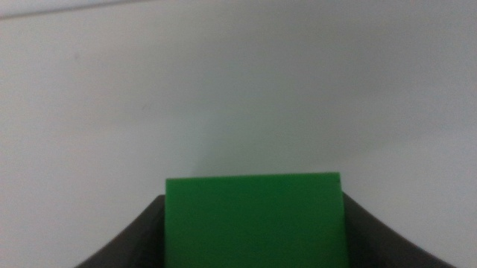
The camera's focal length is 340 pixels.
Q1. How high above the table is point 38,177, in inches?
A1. 0.0

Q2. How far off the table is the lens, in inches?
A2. 6.3

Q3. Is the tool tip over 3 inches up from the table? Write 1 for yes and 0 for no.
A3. 0.

